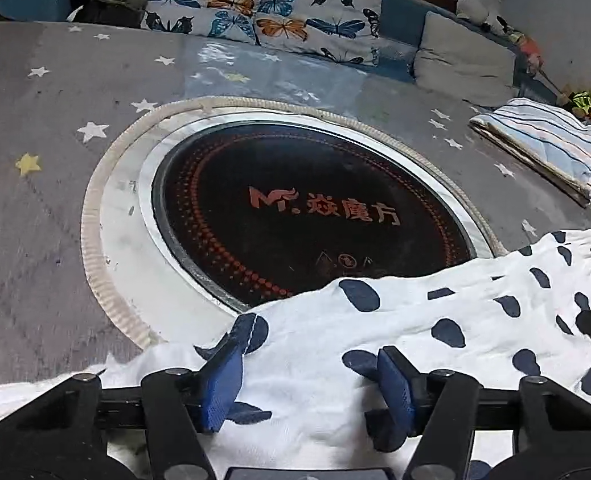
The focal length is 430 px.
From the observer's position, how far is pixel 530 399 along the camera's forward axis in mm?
80

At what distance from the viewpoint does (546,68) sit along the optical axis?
215.2 cm

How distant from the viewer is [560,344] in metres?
0.234

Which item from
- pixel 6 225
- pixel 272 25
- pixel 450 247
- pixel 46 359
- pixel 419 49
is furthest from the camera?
pixel 419 49

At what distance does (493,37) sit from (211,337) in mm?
2461

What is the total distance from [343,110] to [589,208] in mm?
371

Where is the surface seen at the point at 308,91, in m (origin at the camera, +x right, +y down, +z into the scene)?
(0.014, -0.166, 0.451)

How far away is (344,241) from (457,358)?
0.367 feet

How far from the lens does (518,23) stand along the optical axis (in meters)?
2.377

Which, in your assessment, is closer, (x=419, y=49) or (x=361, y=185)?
(x=361, y=185)

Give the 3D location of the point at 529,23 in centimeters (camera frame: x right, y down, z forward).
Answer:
(157.0, -149.5, 228.0)

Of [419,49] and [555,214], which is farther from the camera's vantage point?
[419,49]

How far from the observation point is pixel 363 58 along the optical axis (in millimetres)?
1833

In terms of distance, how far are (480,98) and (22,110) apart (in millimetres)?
2095

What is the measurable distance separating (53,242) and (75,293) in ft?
0.129

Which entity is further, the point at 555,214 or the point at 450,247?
the point at 555,214

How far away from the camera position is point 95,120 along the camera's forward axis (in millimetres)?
298

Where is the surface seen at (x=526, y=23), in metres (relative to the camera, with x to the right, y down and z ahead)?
(1.563, -1.498, 2.300)

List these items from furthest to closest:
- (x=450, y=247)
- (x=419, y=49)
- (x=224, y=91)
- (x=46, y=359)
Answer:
(x=419, y=49), (x=224, y=91), (x=450, y=247), (x=46, y=359)

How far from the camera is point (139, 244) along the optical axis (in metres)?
0.223

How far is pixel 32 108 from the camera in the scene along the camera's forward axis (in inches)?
11.37

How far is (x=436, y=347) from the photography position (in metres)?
0.194

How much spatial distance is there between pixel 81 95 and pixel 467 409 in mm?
368
